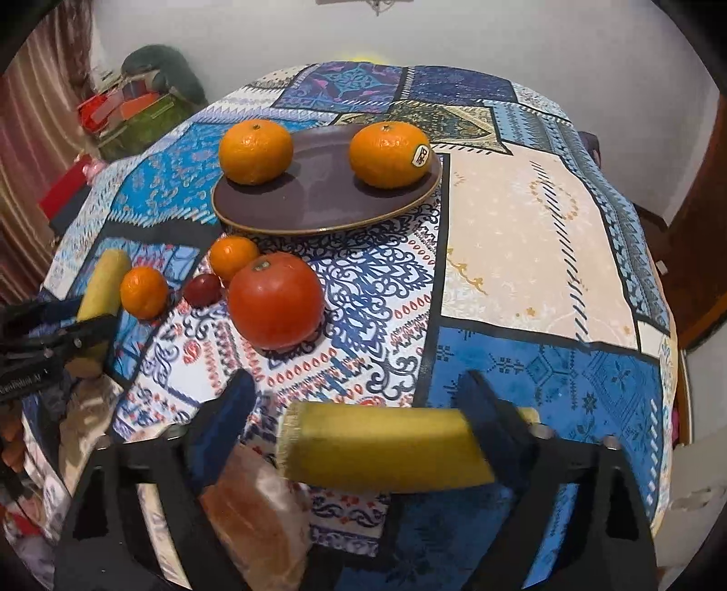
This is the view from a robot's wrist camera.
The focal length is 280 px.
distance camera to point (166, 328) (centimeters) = 15.7
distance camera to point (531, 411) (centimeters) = 9.7
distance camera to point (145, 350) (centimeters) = 14.6
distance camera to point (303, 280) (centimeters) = 12.8
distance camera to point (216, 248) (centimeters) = 16.4
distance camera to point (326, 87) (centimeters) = 39.8
